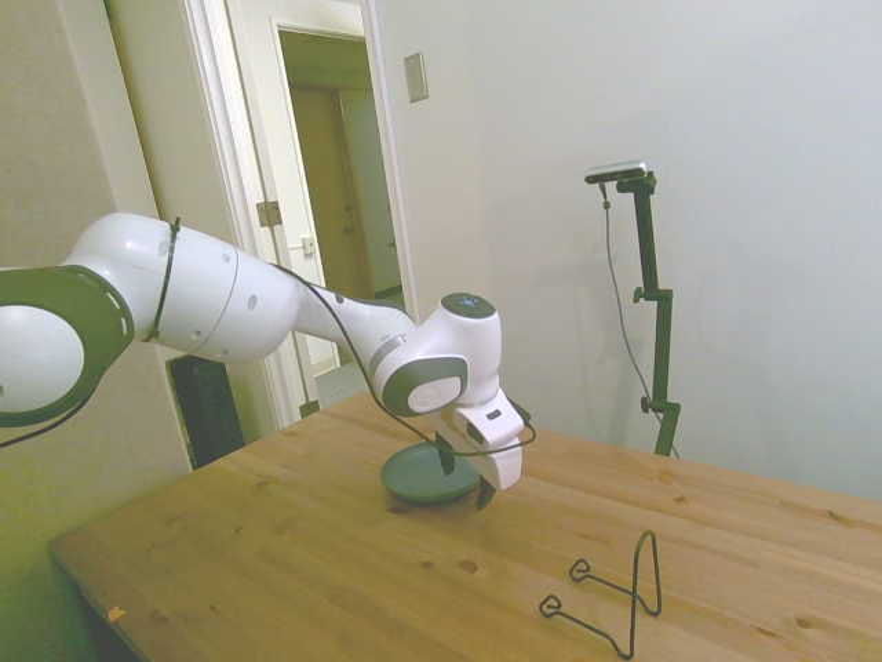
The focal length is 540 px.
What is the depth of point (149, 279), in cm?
42.8
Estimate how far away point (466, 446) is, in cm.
76.9
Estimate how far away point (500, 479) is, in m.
0.71
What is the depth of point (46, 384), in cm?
34.4
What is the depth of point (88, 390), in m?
0.37
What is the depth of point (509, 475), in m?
0.72
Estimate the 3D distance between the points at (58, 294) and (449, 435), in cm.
54.9
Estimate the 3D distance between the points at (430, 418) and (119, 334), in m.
0.51
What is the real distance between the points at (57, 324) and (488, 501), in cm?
62.6
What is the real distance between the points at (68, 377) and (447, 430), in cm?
53.0
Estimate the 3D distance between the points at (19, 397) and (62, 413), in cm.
3.1
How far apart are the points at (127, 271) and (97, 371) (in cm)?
8.8
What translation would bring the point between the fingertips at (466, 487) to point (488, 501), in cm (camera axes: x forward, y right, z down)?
-4.2, 3.1, 0.9
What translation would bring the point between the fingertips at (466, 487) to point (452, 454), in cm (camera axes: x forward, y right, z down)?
0.6, -2.2, -5.1
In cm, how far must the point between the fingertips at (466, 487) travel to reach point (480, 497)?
5.7
